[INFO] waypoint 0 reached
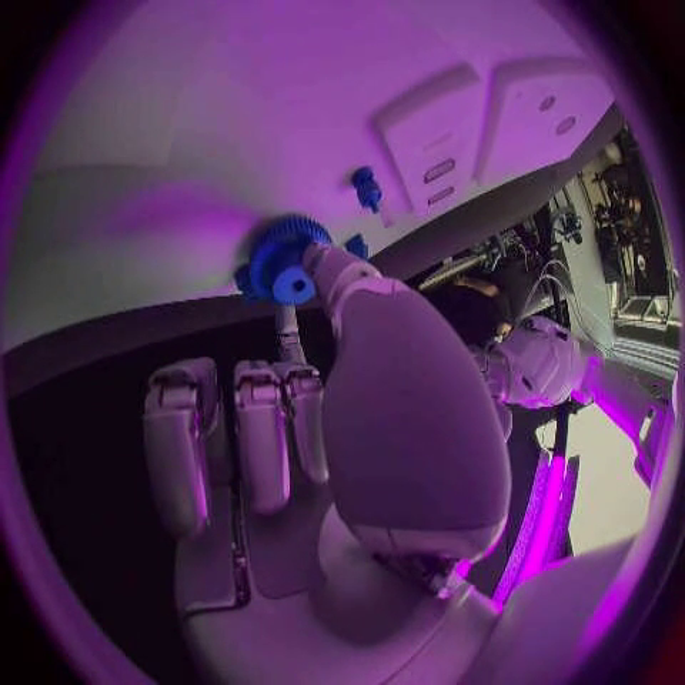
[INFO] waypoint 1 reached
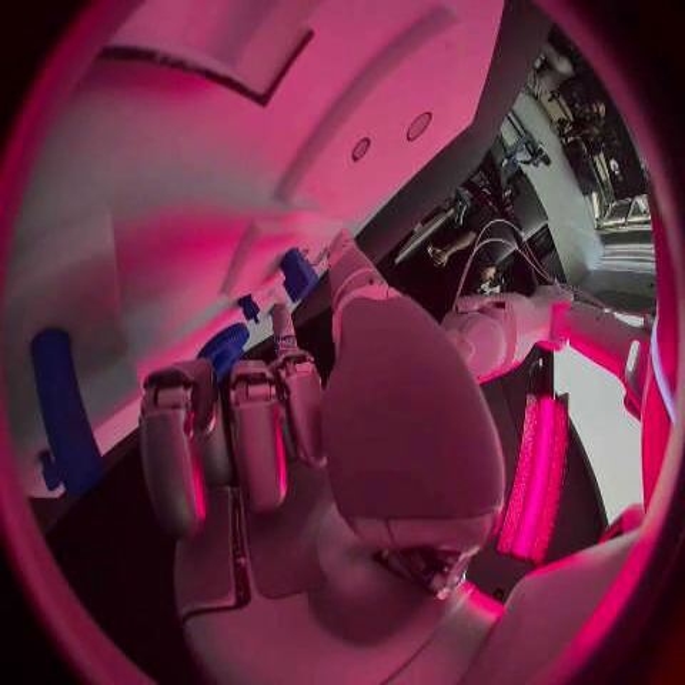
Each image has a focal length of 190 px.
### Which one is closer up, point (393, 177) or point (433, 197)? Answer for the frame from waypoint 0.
Of point (393, 177) and point (433, 197), nearest the camera position is point (393, 177).

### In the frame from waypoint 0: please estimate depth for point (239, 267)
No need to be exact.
Measured from the camera, point (239, 267) is 132 mm away.

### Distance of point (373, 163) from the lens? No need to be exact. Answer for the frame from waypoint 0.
From where the picture was taken, point (373, 163) is about 90 mm away.

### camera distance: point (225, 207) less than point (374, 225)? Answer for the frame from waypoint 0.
yes

